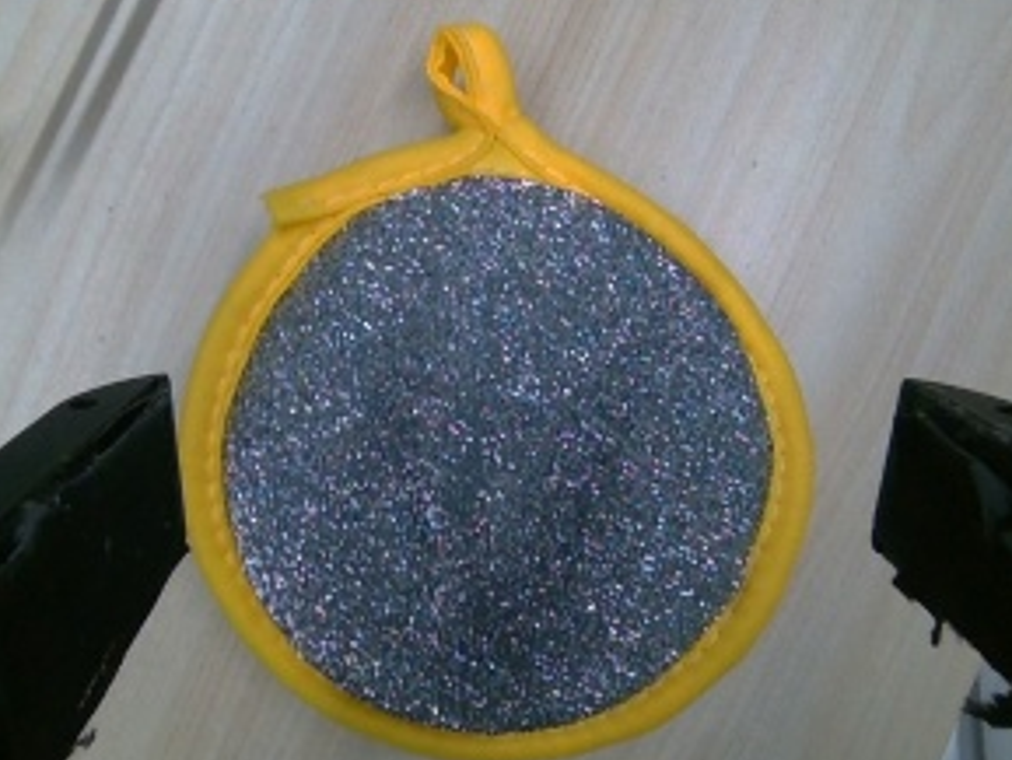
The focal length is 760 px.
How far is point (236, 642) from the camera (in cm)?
16.5
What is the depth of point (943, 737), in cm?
17.3
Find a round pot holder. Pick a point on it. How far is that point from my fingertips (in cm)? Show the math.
Where the fingertips would meet: pixel (523, 418), depth ≈ 11.4 cm
Round pot holder: pixel (498, 464), depth ≈ 14.3 cm
Forward = object depth - fingertip depth = 14.3 - 11.4 = 2.9 cm
Right of the fingertips ≈ -0.2 cm
Down from the fingertips ≈ 1.1 cm
Straight-line distance = sqrt(forward^2 + right^2 + down^2) = sqrt(2.9^2 + (-0.2)^2 + 1.1^2) = 3.1 cm
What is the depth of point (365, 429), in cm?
14.3
